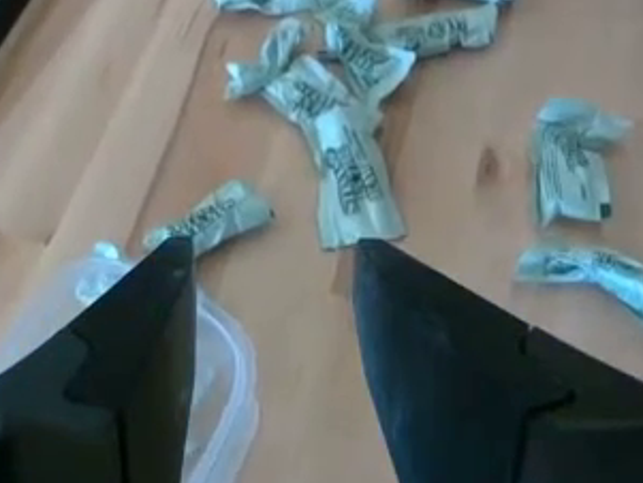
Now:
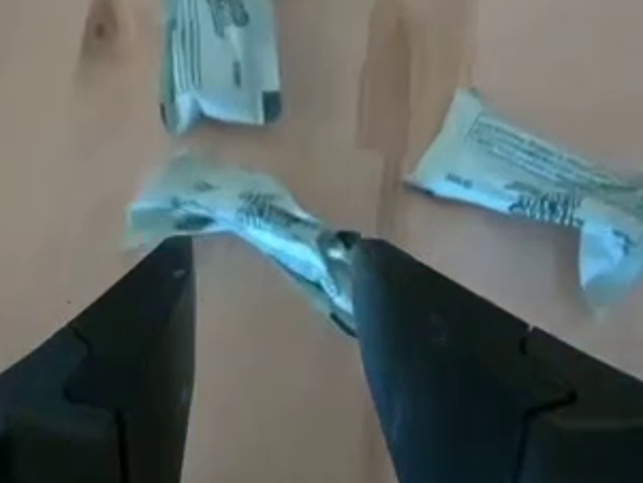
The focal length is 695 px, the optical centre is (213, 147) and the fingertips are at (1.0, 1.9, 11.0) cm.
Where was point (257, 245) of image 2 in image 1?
[602, 284]
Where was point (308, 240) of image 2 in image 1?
[639, 279]
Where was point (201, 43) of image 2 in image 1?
[559, 174]
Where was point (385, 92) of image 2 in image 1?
out of view
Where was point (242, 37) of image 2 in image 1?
[585, 172]
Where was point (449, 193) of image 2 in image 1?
out of view
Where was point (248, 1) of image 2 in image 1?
[587, 154]
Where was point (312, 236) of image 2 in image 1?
[641, 277]
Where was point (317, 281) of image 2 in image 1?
[641, 307]
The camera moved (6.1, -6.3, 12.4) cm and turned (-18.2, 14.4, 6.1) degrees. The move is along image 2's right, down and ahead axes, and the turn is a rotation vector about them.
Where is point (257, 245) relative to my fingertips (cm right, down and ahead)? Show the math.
Match in image 1: (602, 284)
Lens distortion: small
With the camera's turn undone = (602, 284) rotated by (18.2, -14.4, -6.1) degrees = (395, 29)
Parallax in y = 29 - 245 = -216 px
Pixels from centre = 29 - 147 = -118 px
Depth = (focal length * move down - pixels from centre * move ahead) / parallax = (695 * (-6.3) - (-118) * 12.4) / (-216) = (-4378.5 - (-1463.2)) / (-216) = -2915.3 / (-216) = 13.5 cm
Right of the camera = (x - centre x) * depth / focal length = (257 - 213) * 13.5 / 695 = 0.9 cm
Down from the camera = (y - centre y) * depth / focal length = (245 - 147) * 13.5 / 695 = 1.9 cm
From the fingertips = (right, down, depth) - fingertips = (0.9, 1.9, 13.5) - (1.0, 1.9, 11.0) = (-0.1, 0.0, 2.5) cm
Would the fingertips close on that exact spot? no
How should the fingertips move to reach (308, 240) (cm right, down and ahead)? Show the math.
Match in image 1: (639, 279)
Lens distortion: small
With the camera's turn undone = (639, 279) rotated by (18.2, -14.4, -6.1) degrees = (425, 21)
Parallax in y = 21 - 240 = -219 px
Pixels from centre = 21 - 147 = -126 px
Depth = (focal length * move down - pixels from centre * move ahead) / parallax = (695 * (-6.3) - (-126) * 12.4) / (-219) = (-4378.5 - (-1562.4)) / (-219) = -2816.1 / (-219) = 12.9 cm
Right of the camera = (x - centre x) * depth / focal length = (308 - 213) * 12.9 / 695 = 1.8 cm
Down from the camera = (y - centre y) * depth / focal length = (240 - 147) * 12.9 / 695 = 1.7 cm
From the fingertips = (right, down, depth) - fingertips = (1.8, 1.7, 12.9) - (1.0, 1.9, 11.0) = (0.8, -0.2, 1.9) cm
Would the fingertips close on that exact spot? no
